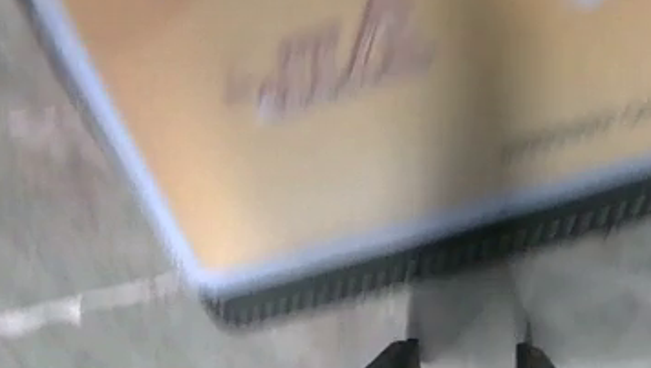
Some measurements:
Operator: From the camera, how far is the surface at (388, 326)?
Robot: The camera is 15.2 centimetres from the surface at (388, 326).
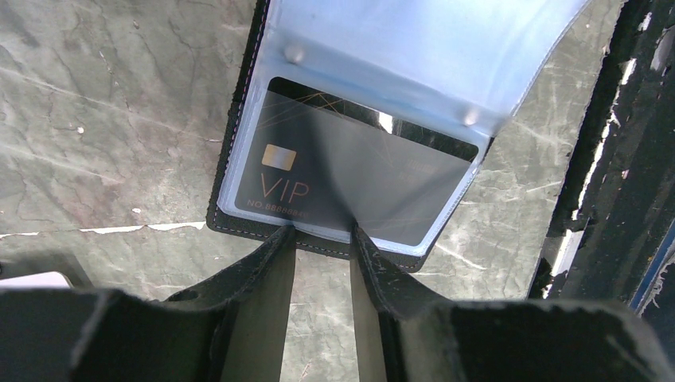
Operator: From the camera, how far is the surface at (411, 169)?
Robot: The camera is 13.8 centimetres from the surface at (411, 169).
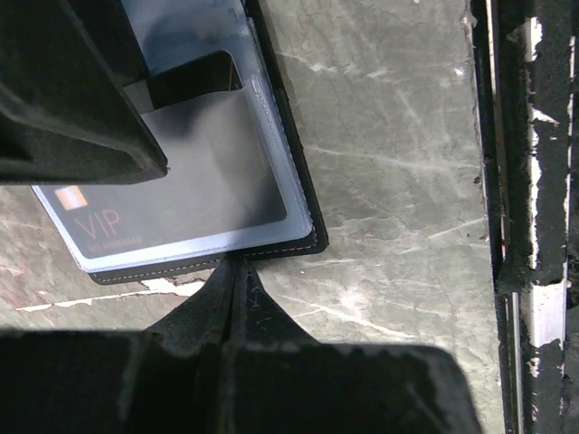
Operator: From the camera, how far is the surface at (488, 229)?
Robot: The camera is 13.1 centimetres from the surface at (488, 229).
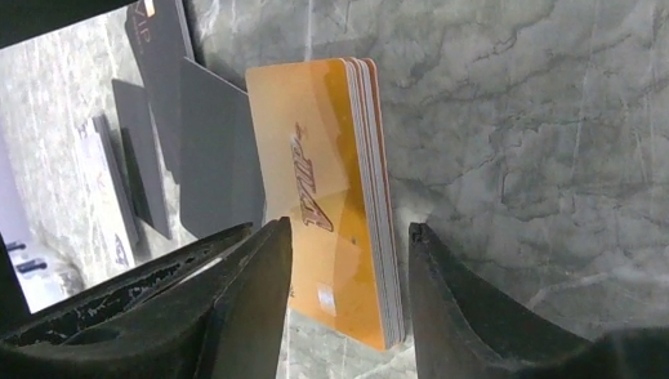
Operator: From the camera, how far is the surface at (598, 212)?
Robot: The camera is 10.9 centimetres from the surface at (598, 212).
